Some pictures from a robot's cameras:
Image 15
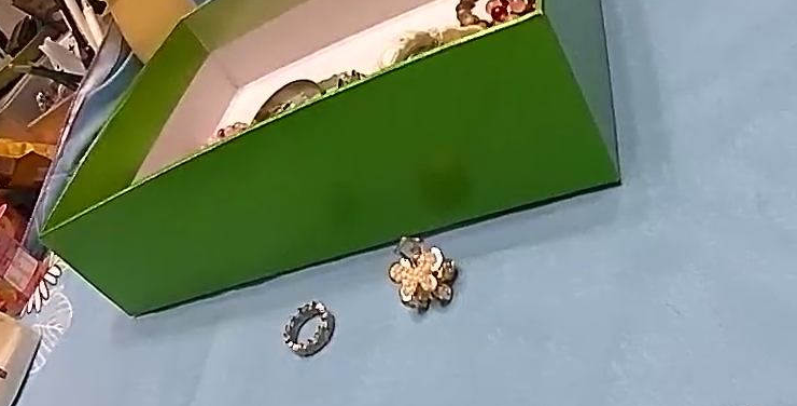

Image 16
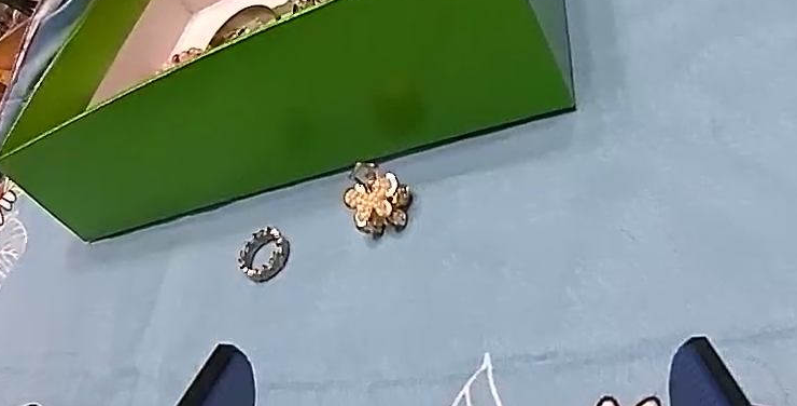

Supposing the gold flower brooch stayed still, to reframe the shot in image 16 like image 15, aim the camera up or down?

up

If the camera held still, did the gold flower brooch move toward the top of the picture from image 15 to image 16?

yes

